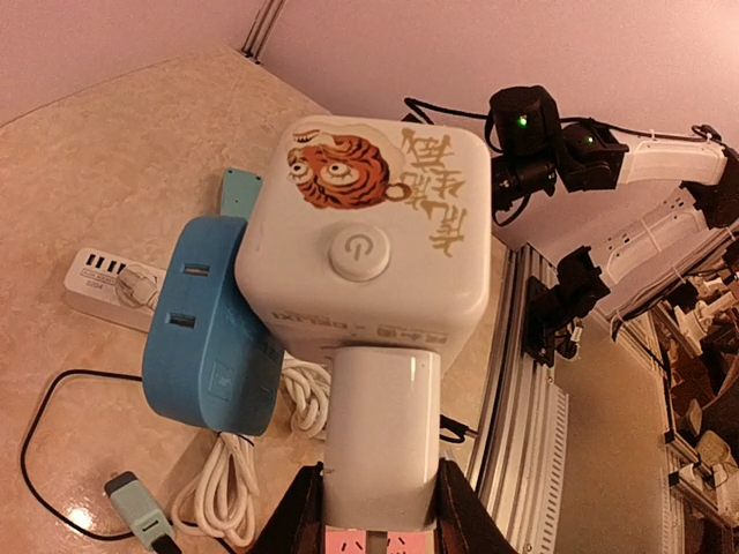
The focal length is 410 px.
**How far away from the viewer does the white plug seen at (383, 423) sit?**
~8.5 cm.

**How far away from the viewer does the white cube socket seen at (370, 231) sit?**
~8.4 cm.

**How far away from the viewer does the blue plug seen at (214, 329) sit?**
~8.5 cm.

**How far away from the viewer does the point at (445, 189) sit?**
~9.1 cm.

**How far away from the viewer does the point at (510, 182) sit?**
~43.5 cm.

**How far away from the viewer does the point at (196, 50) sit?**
~63.0 cm.

